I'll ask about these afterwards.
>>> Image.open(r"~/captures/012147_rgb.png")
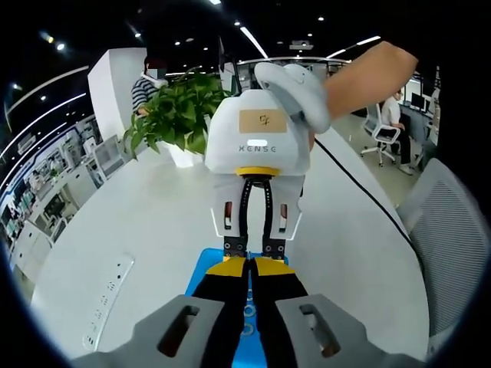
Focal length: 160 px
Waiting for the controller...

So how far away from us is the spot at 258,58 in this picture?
438.2cm
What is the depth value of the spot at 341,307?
14.9cm
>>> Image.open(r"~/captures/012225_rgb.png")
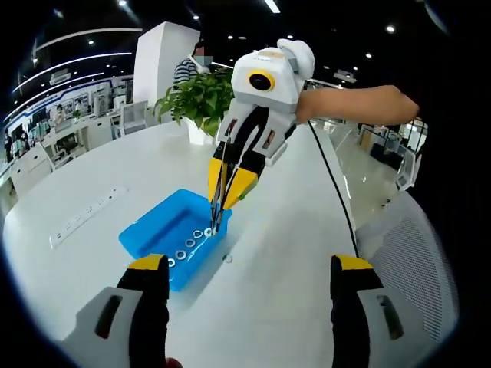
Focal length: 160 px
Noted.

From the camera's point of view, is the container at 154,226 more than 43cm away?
no
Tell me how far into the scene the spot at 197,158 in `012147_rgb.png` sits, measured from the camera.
57.3cm
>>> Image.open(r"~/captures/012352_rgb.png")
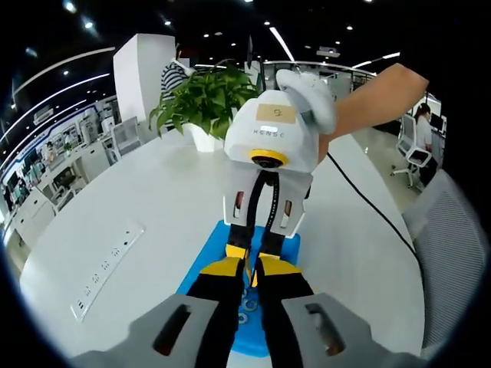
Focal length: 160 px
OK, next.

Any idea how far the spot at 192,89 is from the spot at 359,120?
48.7cm
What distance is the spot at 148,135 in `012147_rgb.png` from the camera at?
44.0cm
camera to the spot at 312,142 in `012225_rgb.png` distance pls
94.7cm
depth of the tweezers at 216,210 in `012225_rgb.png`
17.1cm
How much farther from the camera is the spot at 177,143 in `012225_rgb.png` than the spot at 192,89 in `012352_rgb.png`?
22.9cm
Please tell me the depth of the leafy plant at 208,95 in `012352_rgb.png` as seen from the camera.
41.7cm
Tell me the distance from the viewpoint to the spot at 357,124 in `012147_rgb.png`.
314.3cm
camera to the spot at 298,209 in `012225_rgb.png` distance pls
37.9cm
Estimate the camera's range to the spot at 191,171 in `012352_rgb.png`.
48.7cm
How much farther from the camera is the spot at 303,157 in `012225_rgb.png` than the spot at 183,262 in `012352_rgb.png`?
46.7cm
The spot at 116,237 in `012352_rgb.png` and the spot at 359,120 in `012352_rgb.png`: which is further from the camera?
the spot at 116,237 in `012352_rgb.png`
